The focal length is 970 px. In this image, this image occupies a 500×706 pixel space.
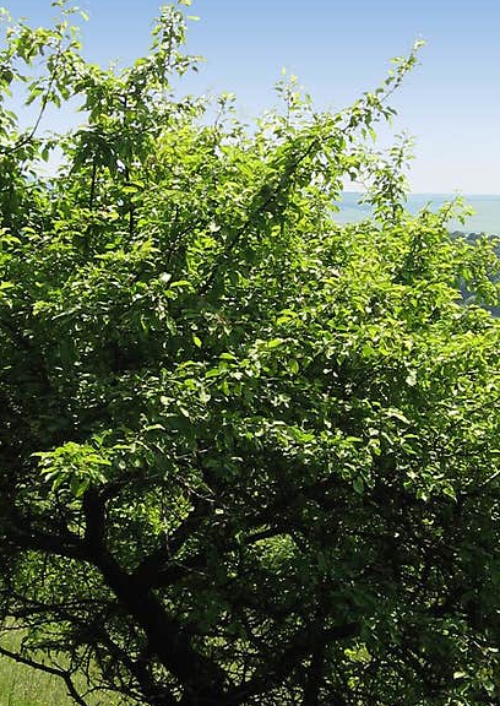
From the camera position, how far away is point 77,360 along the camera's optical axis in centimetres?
751

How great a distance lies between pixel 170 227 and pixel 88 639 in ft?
15.2

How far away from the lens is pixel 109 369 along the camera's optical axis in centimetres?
762

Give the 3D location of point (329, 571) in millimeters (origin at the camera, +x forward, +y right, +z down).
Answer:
(7846, 646, 1788)

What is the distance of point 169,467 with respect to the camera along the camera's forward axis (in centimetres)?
670

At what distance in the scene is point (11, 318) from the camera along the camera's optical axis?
776 centimetres

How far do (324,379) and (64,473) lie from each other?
281 cm

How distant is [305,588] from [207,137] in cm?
453

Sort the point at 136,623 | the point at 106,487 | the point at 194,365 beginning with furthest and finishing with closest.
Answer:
the point at 136,623 > the point at 106,487 > the point at 194,365

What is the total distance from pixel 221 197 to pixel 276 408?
1824mm

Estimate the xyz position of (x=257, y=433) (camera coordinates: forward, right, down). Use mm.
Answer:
(6941, 57, 578)

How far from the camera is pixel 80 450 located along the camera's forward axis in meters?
6.18

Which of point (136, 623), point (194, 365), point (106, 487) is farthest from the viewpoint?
point (136, 623)

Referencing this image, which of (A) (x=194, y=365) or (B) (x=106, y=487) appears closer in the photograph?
(A) (x=194, y=365)

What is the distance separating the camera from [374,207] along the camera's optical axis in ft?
37.9

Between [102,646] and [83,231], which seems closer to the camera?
[83,231]

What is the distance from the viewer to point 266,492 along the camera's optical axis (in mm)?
8813

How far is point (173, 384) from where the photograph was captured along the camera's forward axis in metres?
6.80

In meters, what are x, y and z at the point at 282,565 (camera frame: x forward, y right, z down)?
(9.50, 0.32, 2.10)

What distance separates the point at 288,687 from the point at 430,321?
3909 mm

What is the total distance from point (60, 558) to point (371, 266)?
5.02 m

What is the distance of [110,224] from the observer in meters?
8.47
